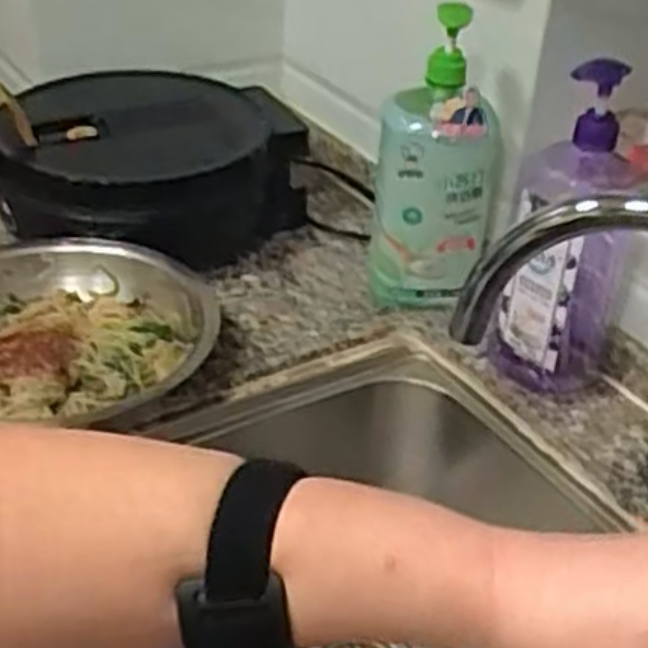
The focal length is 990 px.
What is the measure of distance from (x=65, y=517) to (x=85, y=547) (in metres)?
0.01

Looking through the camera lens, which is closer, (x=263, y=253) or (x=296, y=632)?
(x=296, y=632)

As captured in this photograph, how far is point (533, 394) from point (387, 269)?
0.20m

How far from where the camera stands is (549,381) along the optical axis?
938 millimetres

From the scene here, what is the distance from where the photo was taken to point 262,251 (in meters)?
1.10

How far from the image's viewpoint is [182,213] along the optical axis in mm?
1024

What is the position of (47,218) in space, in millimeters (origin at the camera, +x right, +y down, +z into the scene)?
(-277, -106, 1004)

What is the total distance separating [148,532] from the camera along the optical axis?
12.32 inches

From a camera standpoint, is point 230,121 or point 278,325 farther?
point 230,121

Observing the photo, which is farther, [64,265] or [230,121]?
[230,121]

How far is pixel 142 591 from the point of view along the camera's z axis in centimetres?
31.5

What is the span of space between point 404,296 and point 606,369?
220mm

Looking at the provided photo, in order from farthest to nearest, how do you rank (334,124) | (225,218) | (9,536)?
(334,124)
(225,218)
(9,536)

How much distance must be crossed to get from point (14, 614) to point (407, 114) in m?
0.71

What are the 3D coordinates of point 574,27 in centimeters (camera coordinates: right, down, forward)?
(24.0, -28.2, 95.7)

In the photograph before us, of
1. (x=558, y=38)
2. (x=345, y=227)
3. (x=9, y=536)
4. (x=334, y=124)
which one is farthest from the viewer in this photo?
(x=334, y=124)

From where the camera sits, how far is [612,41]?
99.5 centimetres

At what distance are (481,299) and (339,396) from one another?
38.3cm

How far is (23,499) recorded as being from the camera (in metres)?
0.31

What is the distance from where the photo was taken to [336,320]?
1.01m

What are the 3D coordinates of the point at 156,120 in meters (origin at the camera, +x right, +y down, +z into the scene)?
(-0.182, -0.220, 1.089)

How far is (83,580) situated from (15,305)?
681 mm

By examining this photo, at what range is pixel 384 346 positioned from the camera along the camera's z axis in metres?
1.00
